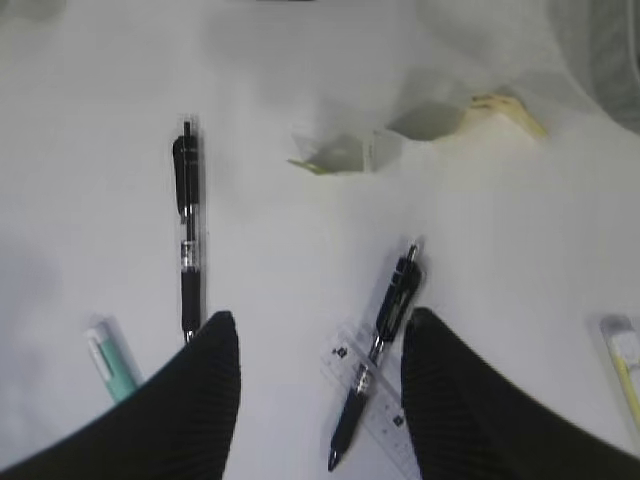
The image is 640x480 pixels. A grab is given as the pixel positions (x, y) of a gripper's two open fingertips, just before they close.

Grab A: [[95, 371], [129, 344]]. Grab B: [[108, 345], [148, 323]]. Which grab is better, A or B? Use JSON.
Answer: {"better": "A", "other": "finger_hits_object"}

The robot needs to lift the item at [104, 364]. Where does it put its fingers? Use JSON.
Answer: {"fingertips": [[92, 370], [133, 347]]}

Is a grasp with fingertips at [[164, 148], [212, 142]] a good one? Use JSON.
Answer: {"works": false, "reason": "off_balance"}

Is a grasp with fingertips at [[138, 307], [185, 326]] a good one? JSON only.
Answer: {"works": false, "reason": "finger_hits_object"}

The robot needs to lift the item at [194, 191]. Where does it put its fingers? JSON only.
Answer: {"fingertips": [[169, 227], [216, 226]]}

